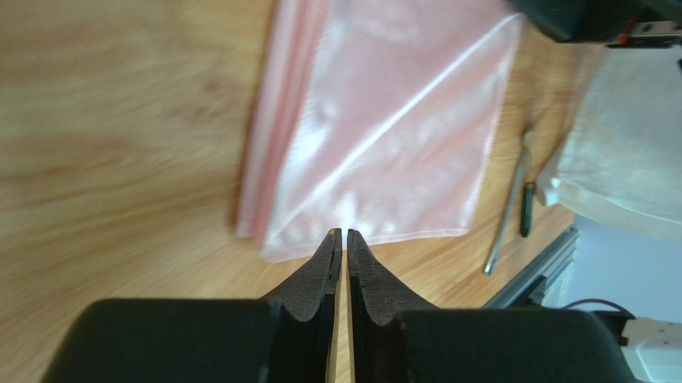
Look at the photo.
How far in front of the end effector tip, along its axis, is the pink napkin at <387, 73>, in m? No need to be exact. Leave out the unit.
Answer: 0.12
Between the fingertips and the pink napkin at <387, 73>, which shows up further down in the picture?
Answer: the fingertips
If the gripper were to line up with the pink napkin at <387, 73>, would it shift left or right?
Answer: right
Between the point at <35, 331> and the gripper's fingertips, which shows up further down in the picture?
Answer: the point at <35, 331>
